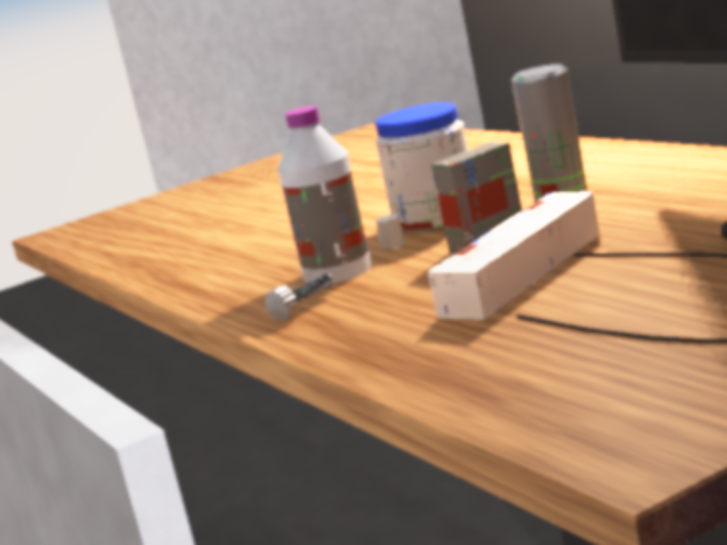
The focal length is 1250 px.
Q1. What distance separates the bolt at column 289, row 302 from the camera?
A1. Approx. 105.4 centimetres.

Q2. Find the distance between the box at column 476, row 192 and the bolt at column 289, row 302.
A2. Approx. 20.9 centimetres.

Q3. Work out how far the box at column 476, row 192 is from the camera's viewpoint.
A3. Approx. 113.6 centimetres.

